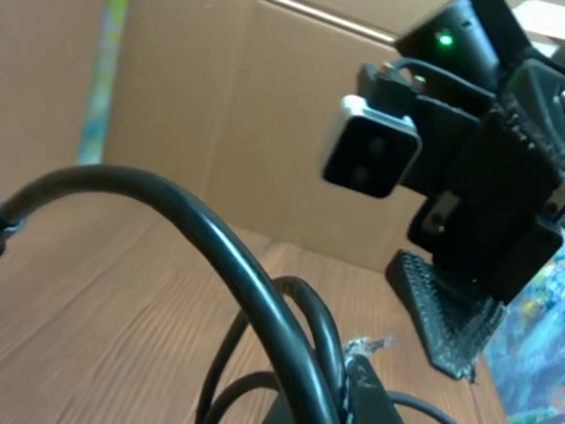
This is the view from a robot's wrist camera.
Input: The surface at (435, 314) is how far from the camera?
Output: About 8.2 in from the camera.
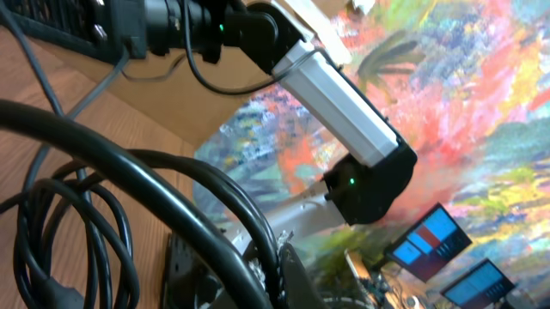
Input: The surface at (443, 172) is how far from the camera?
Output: About 52.0 in from the camera.
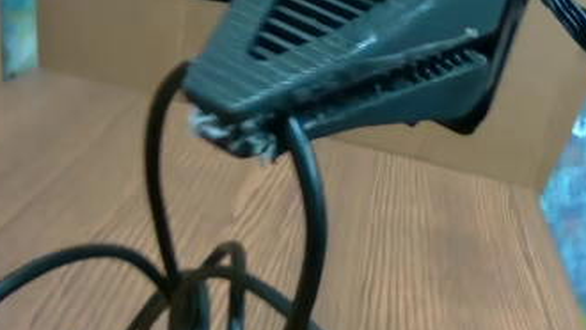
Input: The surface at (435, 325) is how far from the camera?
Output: About 22.7 in from the camera.
